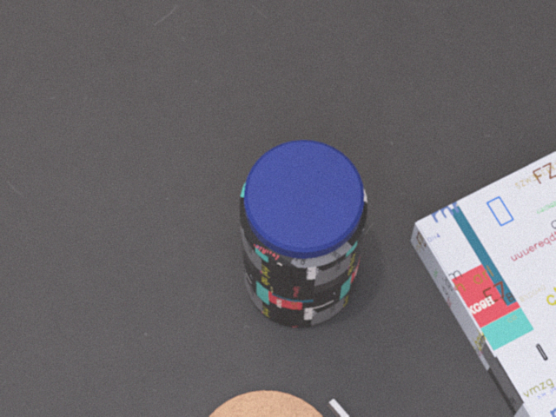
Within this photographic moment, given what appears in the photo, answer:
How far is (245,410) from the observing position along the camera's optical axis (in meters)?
0.90

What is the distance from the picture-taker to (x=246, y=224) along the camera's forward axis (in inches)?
31.68

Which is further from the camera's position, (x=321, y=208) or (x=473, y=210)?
(x=473, y=210)

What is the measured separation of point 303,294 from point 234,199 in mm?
125

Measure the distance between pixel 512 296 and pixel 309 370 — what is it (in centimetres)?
13.4

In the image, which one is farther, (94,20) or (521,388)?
(94,20)

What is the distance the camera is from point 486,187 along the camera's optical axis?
91.4cm

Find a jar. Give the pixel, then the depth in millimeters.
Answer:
(301, 232), 784 millimeters

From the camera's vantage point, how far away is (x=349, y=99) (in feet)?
3.19

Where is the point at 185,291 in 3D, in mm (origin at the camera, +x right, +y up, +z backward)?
(-59, -53, -926)

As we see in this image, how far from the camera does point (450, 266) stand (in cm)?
89.5

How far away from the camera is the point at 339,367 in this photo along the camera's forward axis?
0.91 meters

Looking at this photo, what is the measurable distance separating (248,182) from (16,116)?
0.24 metres

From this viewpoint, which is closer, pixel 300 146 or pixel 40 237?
pixel 300 146

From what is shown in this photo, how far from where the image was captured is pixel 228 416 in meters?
0.89

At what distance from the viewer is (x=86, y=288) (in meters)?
0.93

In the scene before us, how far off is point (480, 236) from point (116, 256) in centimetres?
23.1

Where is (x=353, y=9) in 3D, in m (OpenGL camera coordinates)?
(0.051, 0.136, -0.996)
